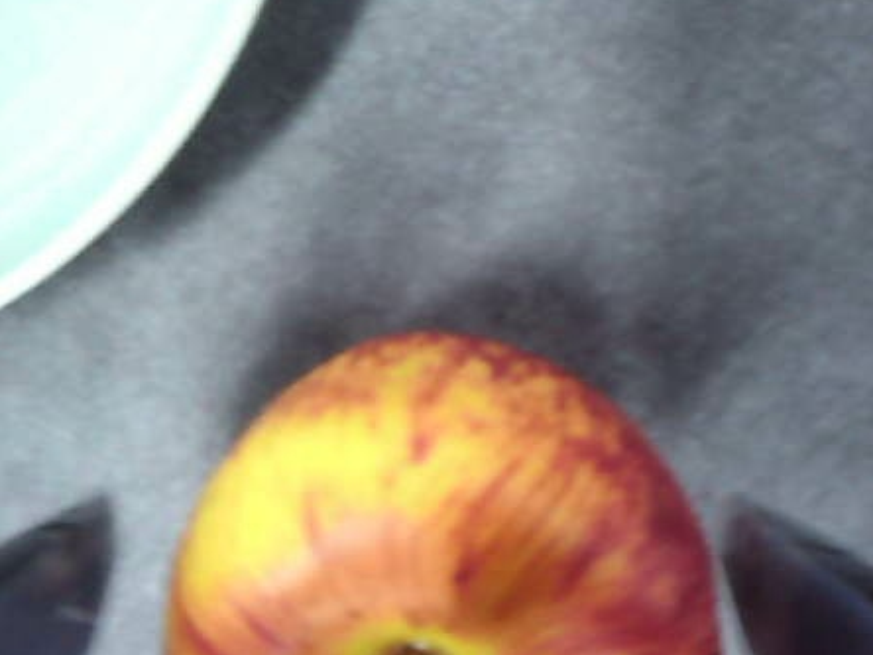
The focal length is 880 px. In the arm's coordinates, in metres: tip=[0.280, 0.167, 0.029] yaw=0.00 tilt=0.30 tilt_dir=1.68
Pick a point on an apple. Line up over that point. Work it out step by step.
Apple: at (437, 567)
Where the gripper would land: (421, 518)
Offset right in the image ≈ 0.003 m
Offset up in the image ≈ 0.006 m (measured in the arm's xy plane; from this camera angle, the point appears below the landing spot)
Image right, in the arm's axes = (cos(yaw), sin(yaw)) = (cos(0.00), sin(0.00)) = (1.000, 0.000)
Image up, in the arm's axes = (-sin(yaw), cos(yaw)) = (0.000, 1.000)
Move = offset right × image right + offset up × image up = 0.003 × (1.000, 0.000) + 0.006 × (0.000, 1.000) = (0.003, 0.006) m
Target = tip + move = (0.280, 0.167) + (0.003, 0.006) = (0.283, 0.173) m
Length of the move = √(0.003² + 0.006²) = 0.007 m
Already lined up (within 0.02 m)? 0.007 < 0.02, so yes
